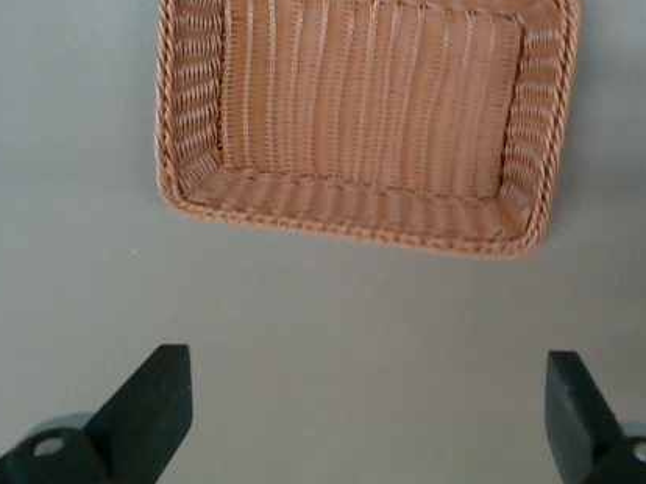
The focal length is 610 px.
**Question:** What's the spacing between the jaw tips and the brown wicker basket at (369, 94)?
**Answer:** approx. 41.9 centimeters

